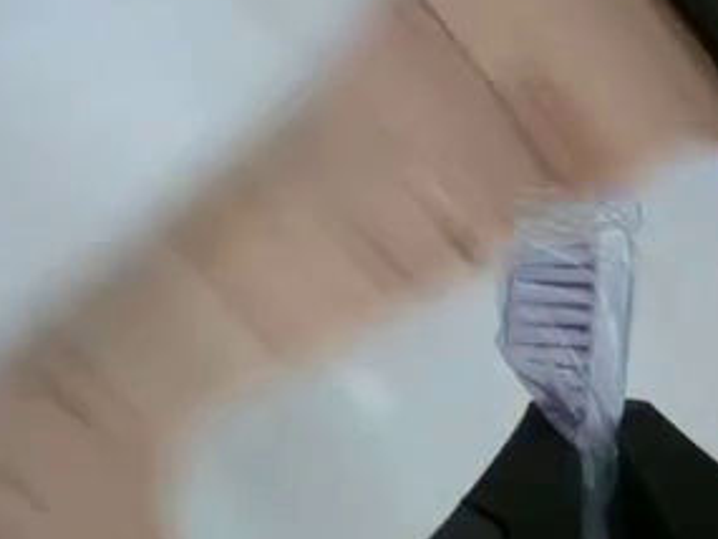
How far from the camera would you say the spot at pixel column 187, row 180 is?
That's 11.6 in.
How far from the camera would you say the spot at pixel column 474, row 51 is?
That's 12.8 in.
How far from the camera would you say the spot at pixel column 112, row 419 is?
That's 10.8 in.
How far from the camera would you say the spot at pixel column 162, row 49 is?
That's 11.9 in.
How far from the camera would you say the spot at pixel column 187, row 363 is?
That's 11.1 in.
